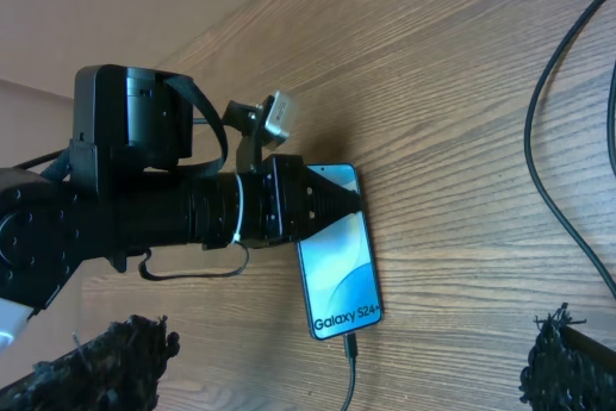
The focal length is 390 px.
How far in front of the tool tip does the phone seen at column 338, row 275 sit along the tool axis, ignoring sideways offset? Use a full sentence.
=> The fingertips would come level with the phone seen at column 338, row 275 after a forward move of 22.6 cm.
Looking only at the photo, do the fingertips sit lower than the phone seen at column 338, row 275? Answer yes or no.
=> Yes.
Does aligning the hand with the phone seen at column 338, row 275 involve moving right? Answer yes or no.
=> No
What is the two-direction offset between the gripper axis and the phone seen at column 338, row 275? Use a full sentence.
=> To line the gripper up with the phone seen at column 338, row 275 in its own frame, it should move 1.4 cm to the left and 14.5 cm down.
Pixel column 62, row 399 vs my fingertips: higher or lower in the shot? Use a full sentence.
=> Pixel column 62, row 399 is lower in the shot.
